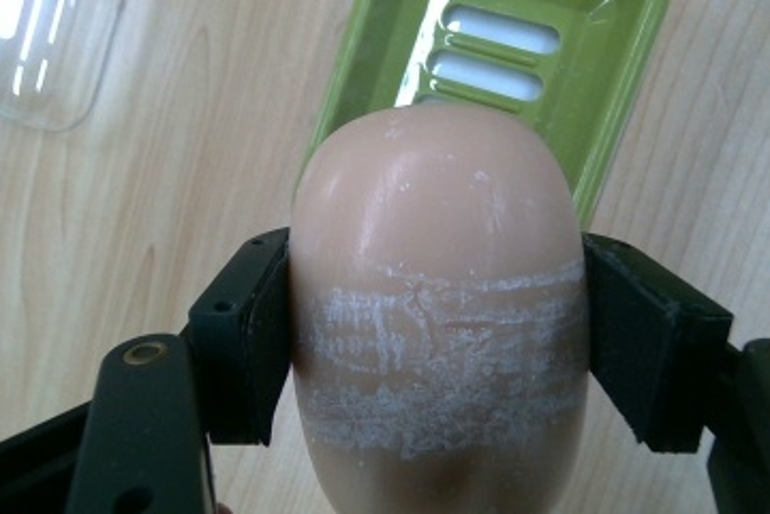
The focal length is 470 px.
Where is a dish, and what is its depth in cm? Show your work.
Pixel: (578, 65)
Edge pixels: (343, 47), (628, 115)
Size in the image = √((628 - 343)² + (115 - 47)²) = 293 px
Actual size ≈ 9.5 cm
Distance from the camera = focal length · actual size / size in the image = 470 · 9.5 / 293 = 15.2 cm
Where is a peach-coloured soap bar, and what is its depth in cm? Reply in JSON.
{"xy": [437, 290], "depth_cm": 6.7}
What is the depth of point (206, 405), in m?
0.066
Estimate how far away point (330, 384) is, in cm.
7.3
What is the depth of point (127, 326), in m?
0.208
